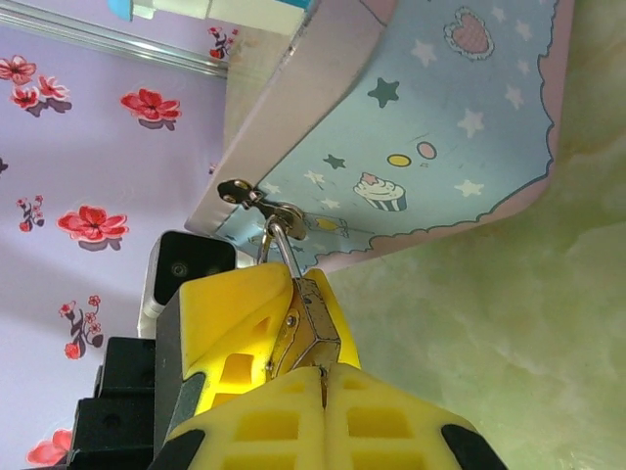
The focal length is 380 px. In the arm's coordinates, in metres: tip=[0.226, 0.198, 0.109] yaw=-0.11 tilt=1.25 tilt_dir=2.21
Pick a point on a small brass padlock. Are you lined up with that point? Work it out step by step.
Small brass padlock: at (314, 318)
Spot straight below the gripper: (575, 373)
Offset right in the image ≈ -0.004 m
Offset up in the image ≈ 0.017 m
Image right, in the arm's axes = (cos(yaw), sin(yaw)) = (cos(-0.11), sin(-0.11)) = (0.994, -0.110)
Image up, in the arm's axes = (-sin(yaw), cos(yaw)) = (0.110, 0.994)
Move = offset right * image right + offset up * image up = -0.004 * (0.994, -0.110) + 0.017 * (0.110, 0.994) = (-0.002, 0.017) m
Goal = tip + move = (0.226, 0.198) + (-0.002, 0.017) = (0.224, 0.215) m
Length of the move = sqrt((-0.002)^2 + 0.017^2) = 0.017 m
Lined up (within 0.02 m)? 0.017 < 0.02, so yes
